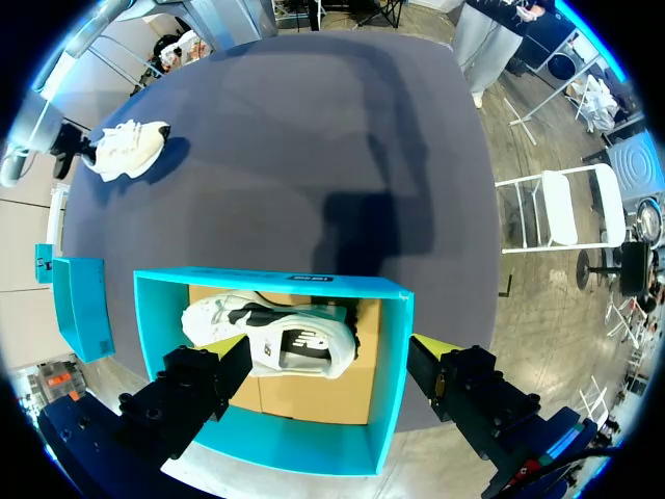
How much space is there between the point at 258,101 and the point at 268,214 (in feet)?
0.857

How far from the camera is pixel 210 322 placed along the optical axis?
275 millimetres

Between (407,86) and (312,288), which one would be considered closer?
(312,288)

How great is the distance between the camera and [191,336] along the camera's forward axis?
0.290 m

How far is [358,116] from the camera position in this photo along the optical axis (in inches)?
13.81

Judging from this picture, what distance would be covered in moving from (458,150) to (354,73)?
0.272 metres

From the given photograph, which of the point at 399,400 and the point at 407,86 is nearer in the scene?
the point at 399,400

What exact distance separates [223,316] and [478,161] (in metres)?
0.527

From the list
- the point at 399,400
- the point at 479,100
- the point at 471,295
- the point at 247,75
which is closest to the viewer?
the point at 399,400

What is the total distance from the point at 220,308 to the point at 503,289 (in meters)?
1.474

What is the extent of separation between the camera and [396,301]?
0.809 ft

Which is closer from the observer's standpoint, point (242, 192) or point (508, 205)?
point (242, 192)

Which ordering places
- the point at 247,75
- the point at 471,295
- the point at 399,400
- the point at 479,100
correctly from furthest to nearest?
the point at 479,100, the point at 247,75, the point at 471,295, the point at 399,400

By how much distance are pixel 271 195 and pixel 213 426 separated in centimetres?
44.3

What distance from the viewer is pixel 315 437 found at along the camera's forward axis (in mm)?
292

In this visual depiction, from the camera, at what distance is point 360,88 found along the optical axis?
0.352 m

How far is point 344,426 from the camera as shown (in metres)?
0.326

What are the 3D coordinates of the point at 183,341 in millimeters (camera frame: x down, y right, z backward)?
(168, -284, -330)

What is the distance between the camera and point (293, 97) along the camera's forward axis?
360mm

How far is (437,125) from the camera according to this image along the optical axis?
34.1 centimetres

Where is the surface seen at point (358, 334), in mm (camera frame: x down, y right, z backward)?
(131, 46, -342)

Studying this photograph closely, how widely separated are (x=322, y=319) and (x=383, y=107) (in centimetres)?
39.2

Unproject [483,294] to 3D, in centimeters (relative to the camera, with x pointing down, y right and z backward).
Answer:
(7.5, 28.3, -33.1)
